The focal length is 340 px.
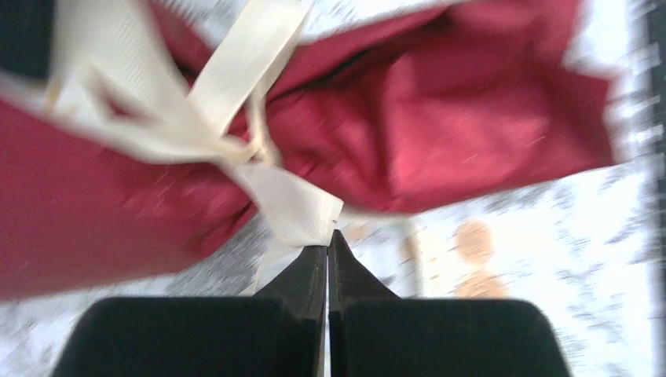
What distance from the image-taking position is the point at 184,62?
0.191m

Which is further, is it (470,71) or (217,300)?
(470,71)

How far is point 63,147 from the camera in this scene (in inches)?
5.90

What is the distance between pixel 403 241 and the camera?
228 millimetres

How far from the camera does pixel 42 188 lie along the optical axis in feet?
0.510

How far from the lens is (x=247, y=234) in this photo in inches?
9.28

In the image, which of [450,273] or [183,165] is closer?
[183,165]

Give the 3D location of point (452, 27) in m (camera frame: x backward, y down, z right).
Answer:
(-0.172, -0.084, 0.060)

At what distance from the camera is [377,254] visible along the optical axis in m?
0.230

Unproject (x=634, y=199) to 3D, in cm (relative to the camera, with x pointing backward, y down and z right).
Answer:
(-21.8, 0.5, 19.6)

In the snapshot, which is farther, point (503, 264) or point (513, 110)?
point (503, 264)

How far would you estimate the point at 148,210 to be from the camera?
0.170m

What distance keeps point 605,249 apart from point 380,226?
0.148m

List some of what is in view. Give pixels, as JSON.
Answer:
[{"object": "ribbon", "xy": [290, 208]}]

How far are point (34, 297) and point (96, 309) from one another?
23.9cm

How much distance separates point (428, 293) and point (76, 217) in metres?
0.209

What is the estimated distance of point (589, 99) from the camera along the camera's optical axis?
16.9cm

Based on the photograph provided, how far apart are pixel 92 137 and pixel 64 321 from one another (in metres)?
0.178
